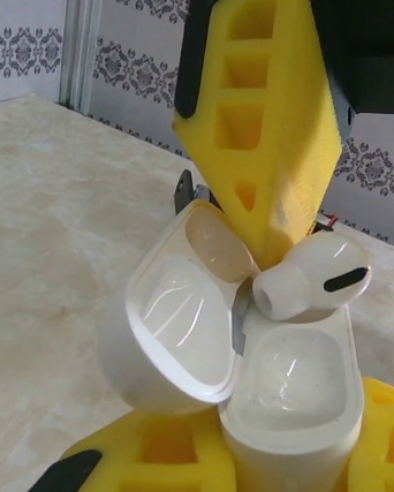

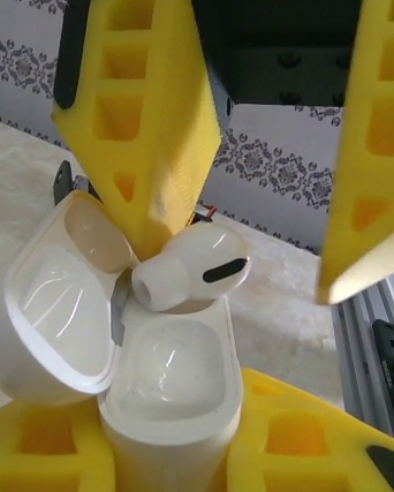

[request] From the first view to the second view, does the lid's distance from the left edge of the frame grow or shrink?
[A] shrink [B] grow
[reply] [A] shrink
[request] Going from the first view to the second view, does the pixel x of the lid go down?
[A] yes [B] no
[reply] [A] yes
